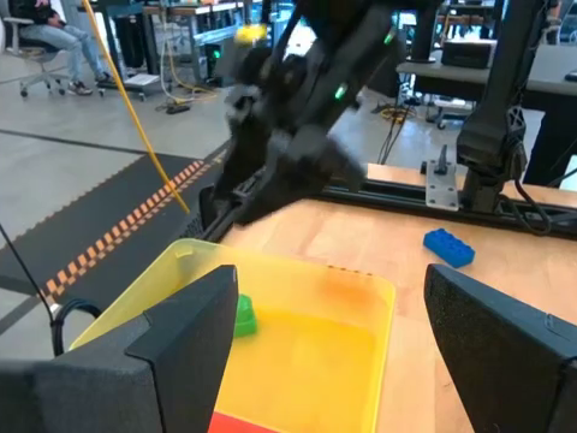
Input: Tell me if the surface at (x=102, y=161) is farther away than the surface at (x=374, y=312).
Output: yes
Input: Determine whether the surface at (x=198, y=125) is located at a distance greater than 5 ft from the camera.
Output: yes
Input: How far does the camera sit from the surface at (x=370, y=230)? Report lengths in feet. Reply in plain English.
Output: It's 1.9 ft away.
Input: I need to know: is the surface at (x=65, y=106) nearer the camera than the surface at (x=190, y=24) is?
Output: yes
